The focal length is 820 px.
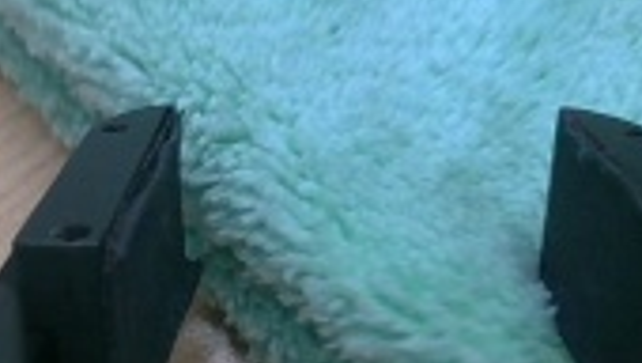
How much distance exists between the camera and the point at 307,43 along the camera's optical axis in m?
0.109

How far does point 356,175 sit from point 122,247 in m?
0.034

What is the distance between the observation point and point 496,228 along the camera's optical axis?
3.97 inches

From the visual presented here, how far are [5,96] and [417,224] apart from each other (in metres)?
0.076

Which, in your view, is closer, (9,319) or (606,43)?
(9,319)

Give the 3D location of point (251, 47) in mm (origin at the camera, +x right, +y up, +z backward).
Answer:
(-9, 17, -107)

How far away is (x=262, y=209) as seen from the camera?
0.094m

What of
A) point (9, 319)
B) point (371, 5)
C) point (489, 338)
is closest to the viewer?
point (9, 319)

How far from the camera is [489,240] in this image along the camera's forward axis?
3.93 inches

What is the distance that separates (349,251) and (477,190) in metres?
0.020

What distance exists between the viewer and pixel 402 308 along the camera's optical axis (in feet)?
0.301

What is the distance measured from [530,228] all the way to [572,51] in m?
0.030

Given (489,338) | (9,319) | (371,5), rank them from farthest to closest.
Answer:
(371,5)
(489,338)
(9,319)

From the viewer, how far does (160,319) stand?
0.087 meters

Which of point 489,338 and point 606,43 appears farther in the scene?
point 606,43

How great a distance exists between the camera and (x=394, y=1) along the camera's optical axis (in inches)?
4.61

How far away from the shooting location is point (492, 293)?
96mm

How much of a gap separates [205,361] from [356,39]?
1.98 inches

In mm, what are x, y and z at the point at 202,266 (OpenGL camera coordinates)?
(-15, -11, -103)

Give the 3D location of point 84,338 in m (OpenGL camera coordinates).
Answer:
(-0.021, -0.014, -0.073)

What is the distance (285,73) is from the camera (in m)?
0.105

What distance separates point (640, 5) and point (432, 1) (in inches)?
1.27
